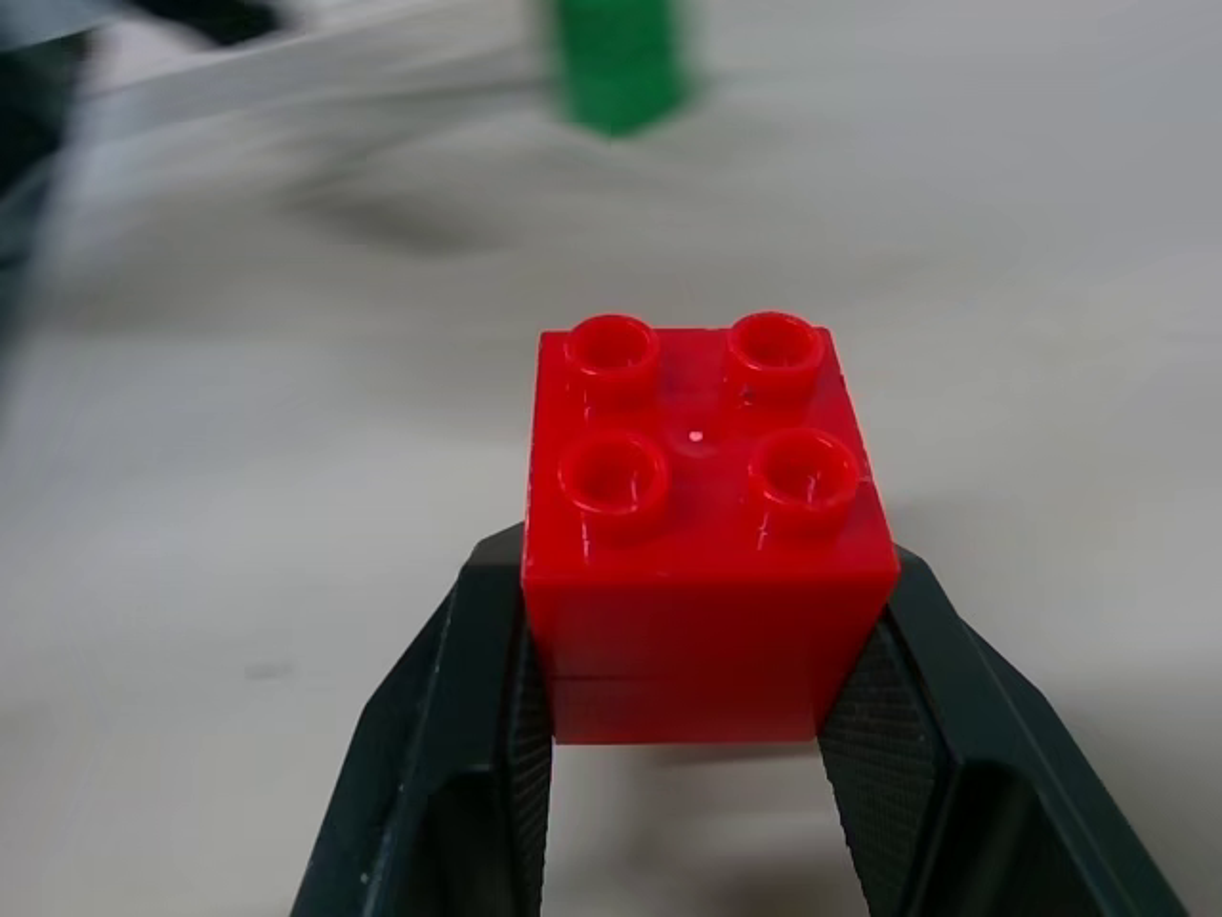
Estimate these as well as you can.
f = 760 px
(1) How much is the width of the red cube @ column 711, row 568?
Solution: 3.2 cm
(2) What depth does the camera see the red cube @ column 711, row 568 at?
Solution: 6.4 cm
